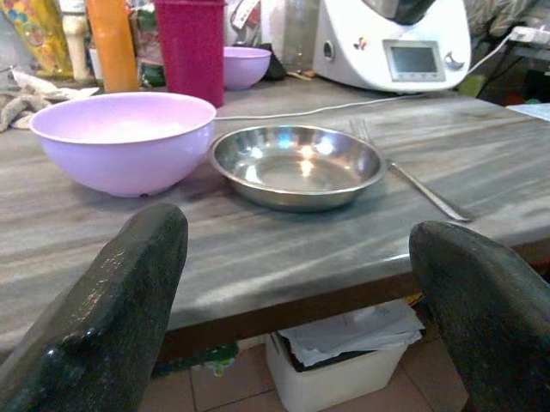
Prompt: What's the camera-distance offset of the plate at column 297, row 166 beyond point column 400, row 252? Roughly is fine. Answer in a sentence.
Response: Taking point column 400, row 252 as the reference, the plate at column 297, row 166 is farther away by 0.10 meters.

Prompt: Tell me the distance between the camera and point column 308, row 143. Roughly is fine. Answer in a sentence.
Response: The camera sees point column 308, row 143 at a depth of 0.37 meters.

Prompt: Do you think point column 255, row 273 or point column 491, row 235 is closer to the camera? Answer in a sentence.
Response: Checking point column 255, row 273 against point column 491, row 235, the one with less depth is point column 255, row 273.

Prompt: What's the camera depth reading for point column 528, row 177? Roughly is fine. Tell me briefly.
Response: The camera depth at point column 528, row 177 is 0.37 meters.

